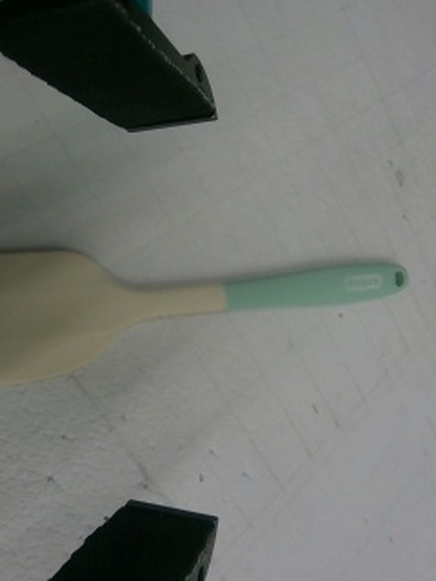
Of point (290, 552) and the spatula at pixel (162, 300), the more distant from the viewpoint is point (290, 552).
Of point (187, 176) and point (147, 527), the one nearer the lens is point (147, 527).
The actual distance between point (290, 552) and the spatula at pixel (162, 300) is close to 0.125m.
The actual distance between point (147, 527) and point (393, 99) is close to 0.219m.
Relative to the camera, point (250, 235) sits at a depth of 0.164m.
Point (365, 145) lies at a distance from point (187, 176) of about 0.100m.
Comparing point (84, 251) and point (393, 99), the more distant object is point (393, 99).
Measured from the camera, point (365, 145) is 0.194m away.
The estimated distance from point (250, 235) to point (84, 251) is 0.067m.
